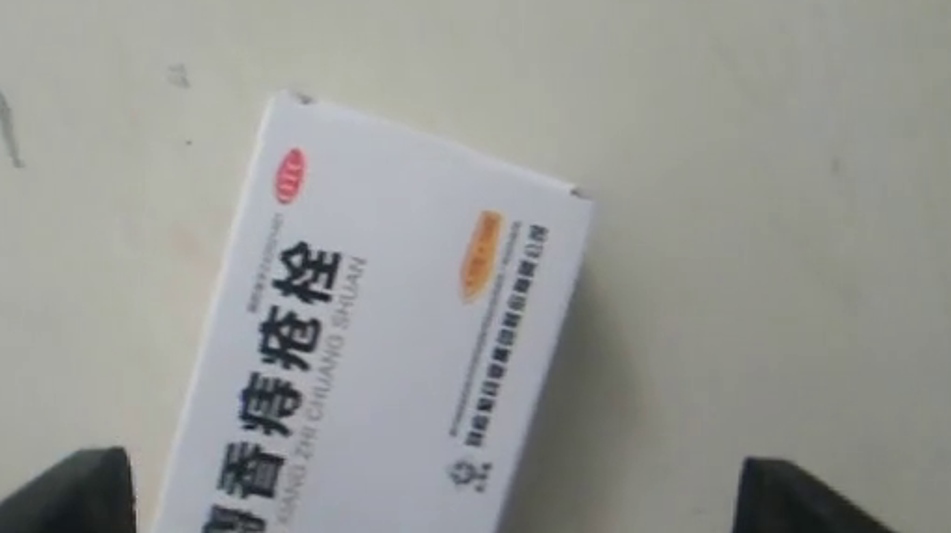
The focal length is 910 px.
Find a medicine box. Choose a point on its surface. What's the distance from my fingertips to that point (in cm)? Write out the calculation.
Where the fingertips would meet: at (449, 520), depth: about 12.0 cm
Medicine box: at (375, 466), depth: about 15.7 cm
Ahead = object depth - fingertip depth = 15.7 - 12.0 = 3.7 cm
Right of the fingertips: about -1.2 cm
Down from the fingertips: about 0.1 cm
Straight-line distance = sqrt(ahead^2 + right^2 + down^2) = sqrt(3.7^2 + (-1.2)^2 + 0.1^2) = 3.9 cm
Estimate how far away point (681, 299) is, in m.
0.20
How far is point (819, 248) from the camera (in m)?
0.20
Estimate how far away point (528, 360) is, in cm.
15.9
